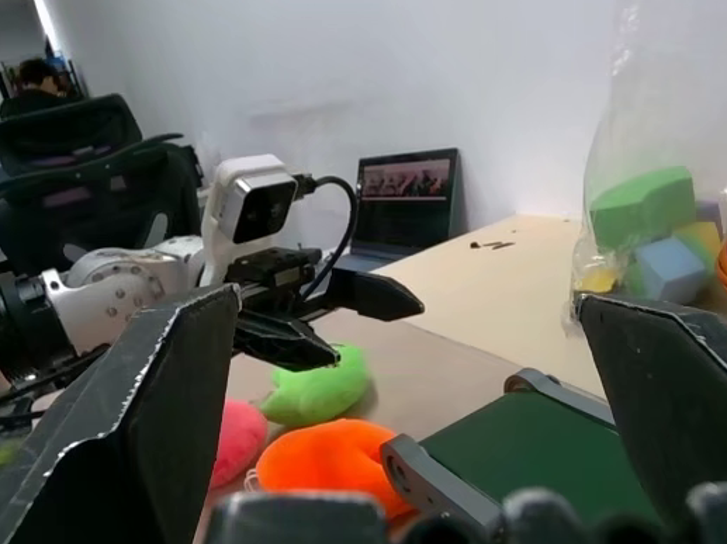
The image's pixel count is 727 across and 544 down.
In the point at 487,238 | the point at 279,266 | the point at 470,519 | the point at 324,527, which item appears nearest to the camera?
the point at 324,527

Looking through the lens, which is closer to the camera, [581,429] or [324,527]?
[324,527]

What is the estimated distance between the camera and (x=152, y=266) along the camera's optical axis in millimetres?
334

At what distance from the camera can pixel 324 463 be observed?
14.10 inches

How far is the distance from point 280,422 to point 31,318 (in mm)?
208

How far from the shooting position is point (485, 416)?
34.7 centimetres

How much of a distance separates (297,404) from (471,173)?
2.027ft

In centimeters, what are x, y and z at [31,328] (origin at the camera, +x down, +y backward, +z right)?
(3.1, -30.3, -18.0)

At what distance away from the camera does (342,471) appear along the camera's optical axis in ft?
1.16

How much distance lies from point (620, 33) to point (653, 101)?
0.07m

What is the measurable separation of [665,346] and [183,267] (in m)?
0.31

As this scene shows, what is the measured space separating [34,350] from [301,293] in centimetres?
15.1

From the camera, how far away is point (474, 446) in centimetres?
32.1

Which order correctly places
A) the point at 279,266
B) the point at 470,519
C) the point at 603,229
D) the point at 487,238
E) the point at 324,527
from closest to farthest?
the point at 324,527 < the point at 470,519 < the point at 279,266 < the point at 603,229 < the point at 487,238

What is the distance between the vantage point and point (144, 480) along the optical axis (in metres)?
0.06

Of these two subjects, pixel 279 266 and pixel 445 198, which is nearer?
pixel 279 266

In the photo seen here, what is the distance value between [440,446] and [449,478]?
0.03 metres

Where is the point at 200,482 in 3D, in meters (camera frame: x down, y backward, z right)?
(0.030, -0.078, -0.023)

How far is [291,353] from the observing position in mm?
295

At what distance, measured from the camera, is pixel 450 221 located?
1.01 meters

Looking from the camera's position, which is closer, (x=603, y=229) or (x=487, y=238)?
(x=603, y=229)

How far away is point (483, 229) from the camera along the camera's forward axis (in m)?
0.96

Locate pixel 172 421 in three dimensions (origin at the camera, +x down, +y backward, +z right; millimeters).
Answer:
(18, -68, -23)
